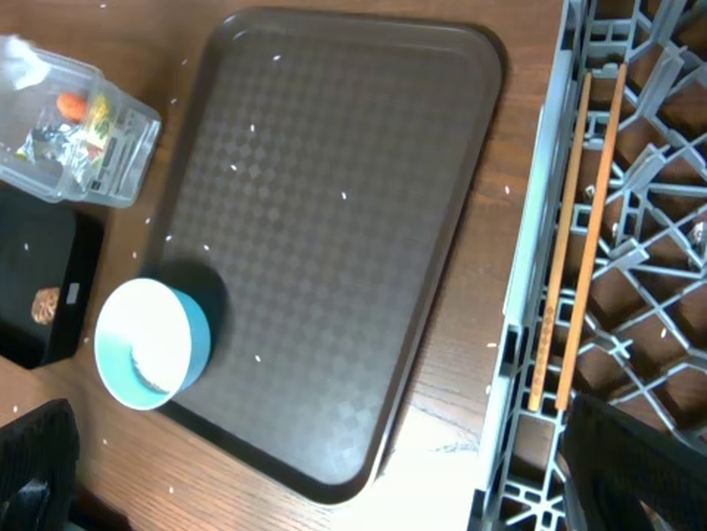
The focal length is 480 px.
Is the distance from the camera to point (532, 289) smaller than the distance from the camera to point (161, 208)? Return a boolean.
True
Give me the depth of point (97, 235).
518 mm
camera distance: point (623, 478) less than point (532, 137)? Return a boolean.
True
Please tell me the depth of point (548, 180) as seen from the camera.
282 mm
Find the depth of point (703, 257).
315 mm
